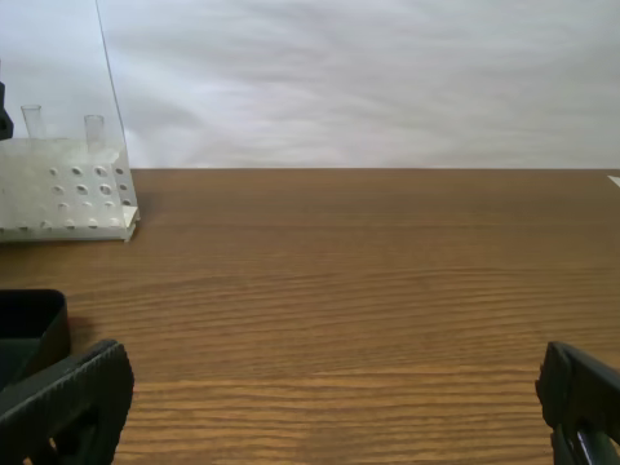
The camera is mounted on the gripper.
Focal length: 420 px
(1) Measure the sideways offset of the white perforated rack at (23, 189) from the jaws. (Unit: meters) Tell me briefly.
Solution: Maybe 0.323 m left.
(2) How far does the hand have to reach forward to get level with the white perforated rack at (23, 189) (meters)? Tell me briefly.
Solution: 0.279 m from the fingertips.
